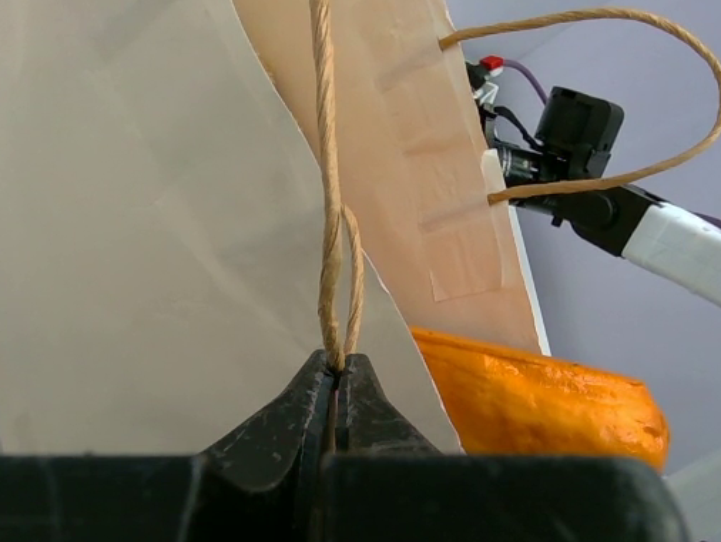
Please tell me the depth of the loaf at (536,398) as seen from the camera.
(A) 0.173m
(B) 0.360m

A

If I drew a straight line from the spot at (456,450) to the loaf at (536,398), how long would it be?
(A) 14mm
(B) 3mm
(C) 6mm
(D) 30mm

D

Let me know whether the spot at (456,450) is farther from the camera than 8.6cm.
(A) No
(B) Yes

B

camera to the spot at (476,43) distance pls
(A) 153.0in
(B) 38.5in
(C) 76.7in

B

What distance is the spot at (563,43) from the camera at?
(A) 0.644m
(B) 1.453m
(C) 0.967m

C

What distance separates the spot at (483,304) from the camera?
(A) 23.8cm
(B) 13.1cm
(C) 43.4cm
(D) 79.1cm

A

